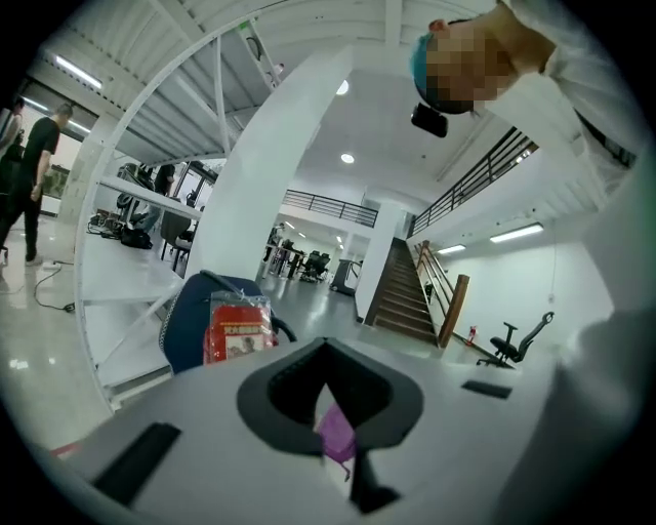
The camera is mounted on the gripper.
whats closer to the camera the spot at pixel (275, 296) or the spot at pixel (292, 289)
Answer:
spot at pixel (275, 296)
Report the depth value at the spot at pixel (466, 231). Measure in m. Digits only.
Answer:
2.7
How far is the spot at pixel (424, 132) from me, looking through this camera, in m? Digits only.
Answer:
3.4
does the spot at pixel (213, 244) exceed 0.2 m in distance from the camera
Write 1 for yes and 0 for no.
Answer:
1
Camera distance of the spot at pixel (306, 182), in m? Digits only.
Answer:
6.6
